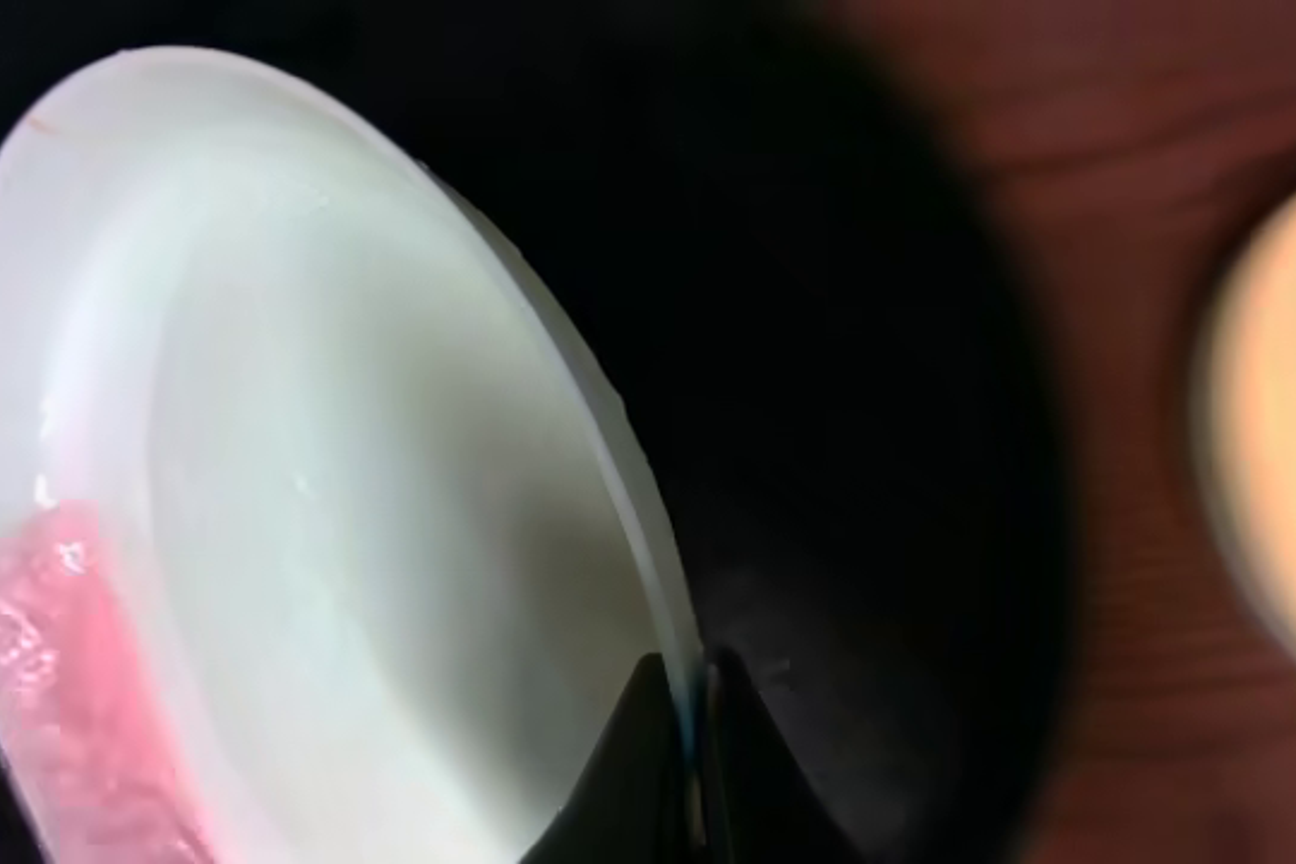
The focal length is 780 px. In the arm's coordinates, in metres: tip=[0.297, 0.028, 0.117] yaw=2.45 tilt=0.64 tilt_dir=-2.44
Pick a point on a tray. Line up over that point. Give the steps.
Tray: at (867, 361)
Spot straight below the gripper: (610, 643)
Offset right in the picture ≈ 0.077 m
Offset up in the picture ≈ 0.083 m
Picture right, in the arm's axes = (cos(yaw), sin(yaw)) = (cos(2.45), sin(2.45)) = (-0.770, 0.638)
Picture up, in the arm's axes = (-sin(yaw), cos(yaw)) = (-0.638, -0.770)
Move = offset right · picture right + offset up · picture up = 0.077 · (-0.770, 0.638) + 0.083 · (-0.638, -0.770) = (-0.112, -0.015) m
Goal = tip + move = (0.297, 0.028) + (-0.112, -0.015) = (0.185, 0.013) m
Length of the move = √((-0.112)² + (-0.015)²) = 0.113 m
Lined up to begin with (within 0.02 m)? 0.113 ≥ 0.02, so no
